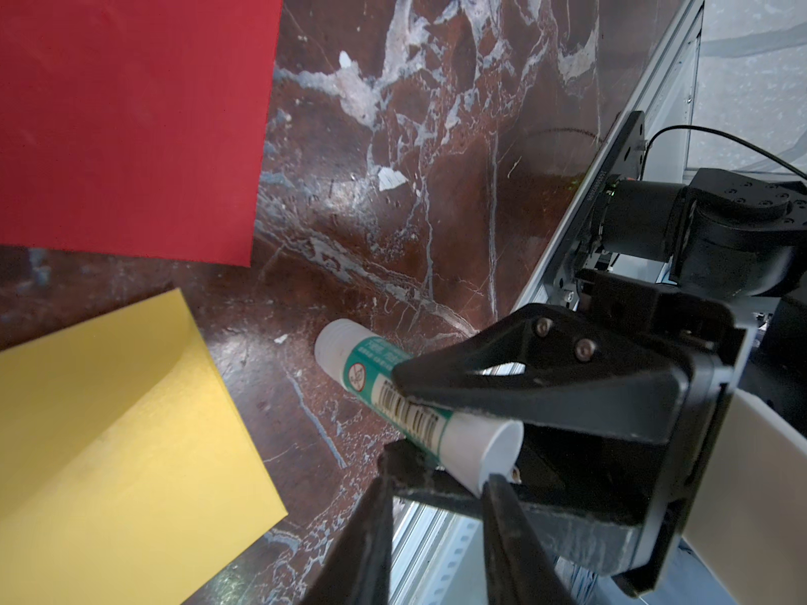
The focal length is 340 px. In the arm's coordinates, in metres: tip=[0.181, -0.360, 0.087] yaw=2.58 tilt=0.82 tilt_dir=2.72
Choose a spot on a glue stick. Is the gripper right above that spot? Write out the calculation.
Glue stick: pixel (362, 367)
Where the gripper would land: (431, 487)
Error right in the picture ≈ 0.008 m, after correcting for the viewing angle (in raw pixels, the point is left of the landing spot)
Error up in the picture ≈ 0.016 m
Picture right, in the arm's axes = (cos(yaw), sin(yaw)) = (cos(2.58), sin(2.58)) = (-0.846, 0.533)
Picture up, in the arm's axes = (-sin(yaw), cos(yaw)) = (-0.533, -0.846)
Move = error right × picture right + error up × picture up = 0.008 × (-0.846, 0.533) + 0.016 × (-0.533, -0.846) = (-0.015, -0.009) m
New position = tip + move = (0.181, -0.360) + (-0.015, -0.009) = (0.166, -0.369) m
Distance to move = √((-0.015)² + (-0.009)²) = 0.017 m
Lined up (within 0.02 m)? 0.017 < 0.02, so yes
